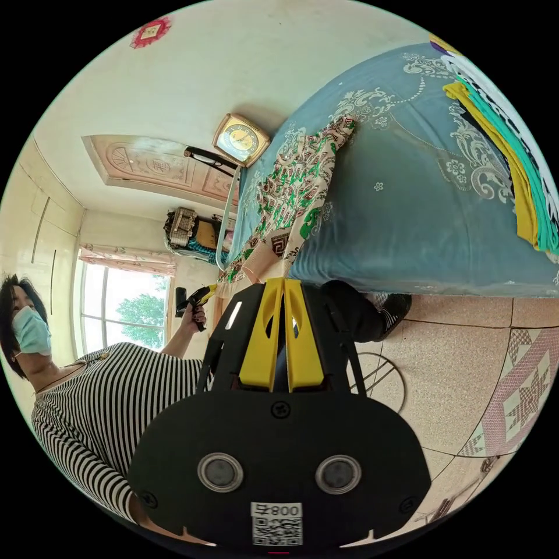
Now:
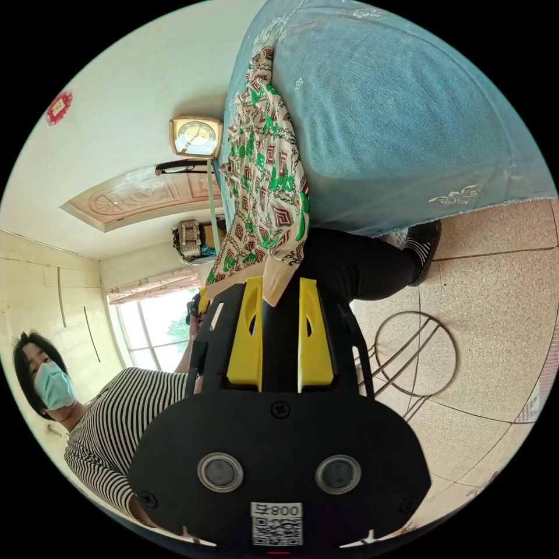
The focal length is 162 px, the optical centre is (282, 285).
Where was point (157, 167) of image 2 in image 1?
[188, 148]
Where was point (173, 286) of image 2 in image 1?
[146, 266]
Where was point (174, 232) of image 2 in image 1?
[170, 214]
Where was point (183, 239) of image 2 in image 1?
[177, 225]
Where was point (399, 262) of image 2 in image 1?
[379, 315]
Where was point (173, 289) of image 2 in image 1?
[145, 269]
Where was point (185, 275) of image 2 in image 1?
[162, 259]
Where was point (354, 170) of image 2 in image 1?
[388, 266]
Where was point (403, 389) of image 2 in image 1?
hidden
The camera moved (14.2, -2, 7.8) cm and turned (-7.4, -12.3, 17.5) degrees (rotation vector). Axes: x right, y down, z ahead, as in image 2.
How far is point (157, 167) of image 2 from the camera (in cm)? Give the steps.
Same point in image 1: (188, 148)
Lens distortion: too large to triangulate
Estimated depth ≈ 88.7 cm
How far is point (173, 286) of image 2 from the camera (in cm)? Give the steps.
Same point in image 1: (146, 266)
Lens distortion: too large to triangulate
Estimated depth ≈ 268.8 cm
